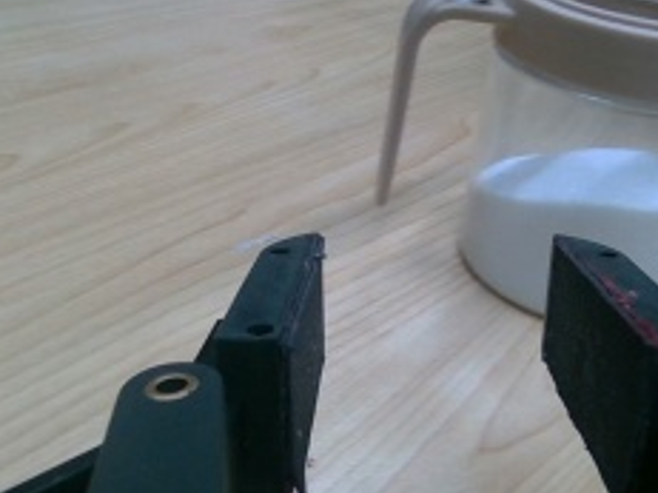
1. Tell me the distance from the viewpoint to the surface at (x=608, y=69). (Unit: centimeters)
14.5 centimeters.
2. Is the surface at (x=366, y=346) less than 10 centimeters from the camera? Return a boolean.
False
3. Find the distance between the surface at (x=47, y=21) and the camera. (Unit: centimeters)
Estimated at 40.5 centimeters.
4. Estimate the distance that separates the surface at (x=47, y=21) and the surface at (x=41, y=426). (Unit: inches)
That's roughly 12.8 inches.
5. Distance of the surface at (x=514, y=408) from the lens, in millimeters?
About 166 millimeters.
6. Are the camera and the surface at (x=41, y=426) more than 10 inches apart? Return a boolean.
False
